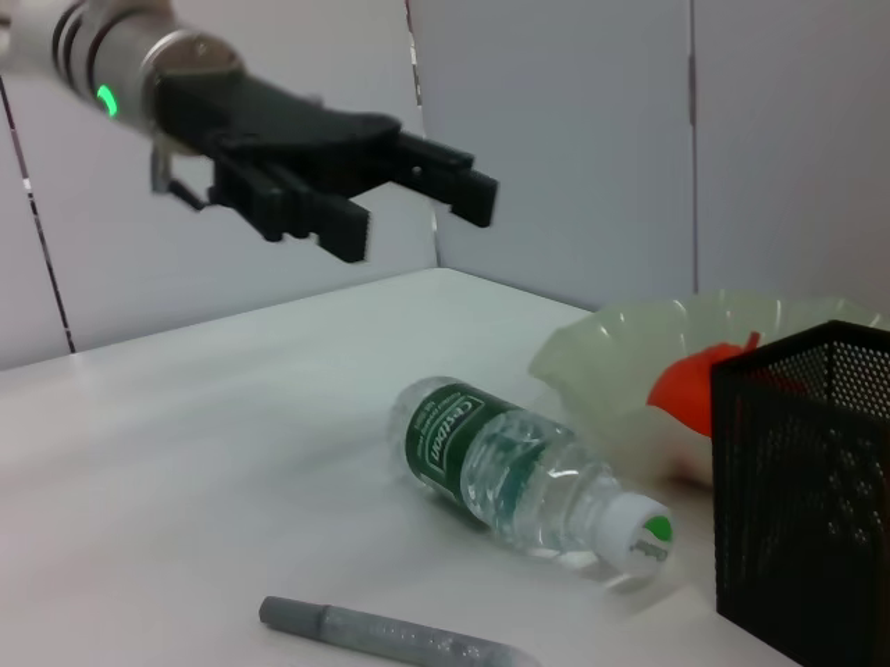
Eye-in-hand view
1. Quick one: is the bottle at <505, 462> under 30 mm wide? Reply YES or NO.
NO
2. Determine the distance from the pen holder at <801, 403> to the fruit plate at <604, 361>.
257 mm
3. Which lies at the greater depth: the bottle at <505, 462> or the fruit plate?
the fruit plate
4. What's the camera depth reading for the pen holder?
282 mm
